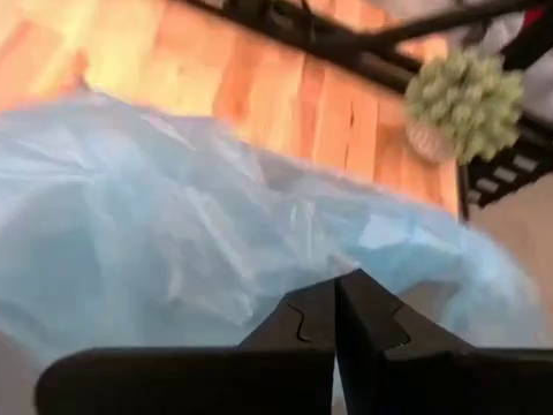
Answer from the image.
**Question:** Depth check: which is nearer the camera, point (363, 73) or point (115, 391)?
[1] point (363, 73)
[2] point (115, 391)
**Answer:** 2

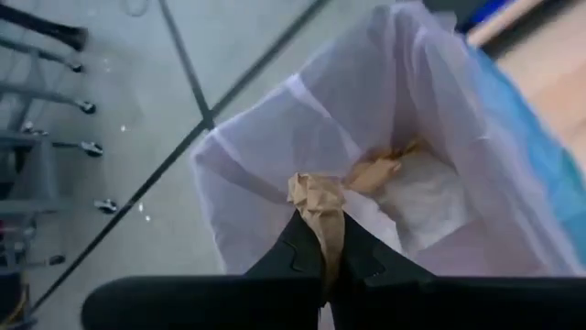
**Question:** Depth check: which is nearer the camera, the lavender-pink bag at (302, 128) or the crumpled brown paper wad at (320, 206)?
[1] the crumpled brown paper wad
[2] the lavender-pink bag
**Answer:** 1

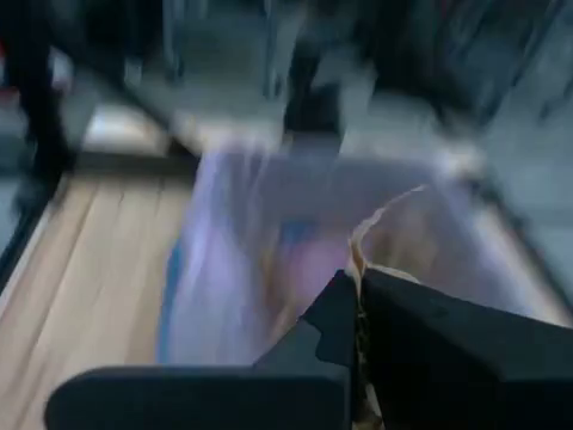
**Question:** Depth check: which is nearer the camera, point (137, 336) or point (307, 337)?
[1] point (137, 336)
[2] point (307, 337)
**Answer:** 2

